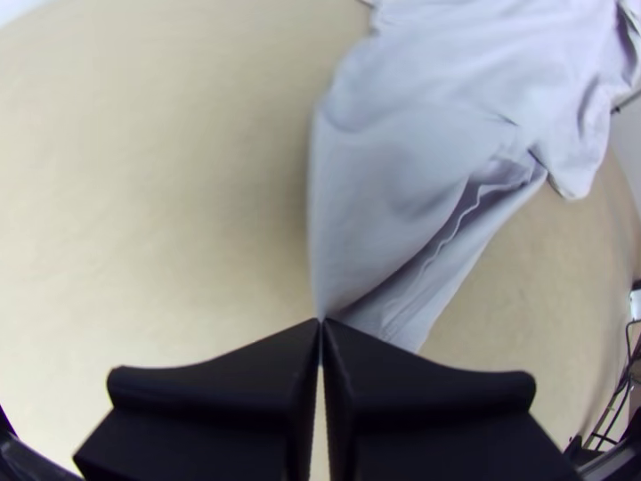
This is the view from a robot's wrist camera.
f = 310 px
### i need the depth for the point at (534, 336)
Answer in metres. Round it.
About 0.22 m.

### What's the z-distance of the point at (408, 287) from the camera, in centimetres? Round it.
Around 19 cm.

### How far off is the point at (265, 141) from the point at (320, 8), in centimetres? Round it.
It's about 19 cm.

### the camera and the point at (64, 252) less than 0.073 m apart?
no

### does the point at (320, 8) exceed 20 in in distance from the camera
no

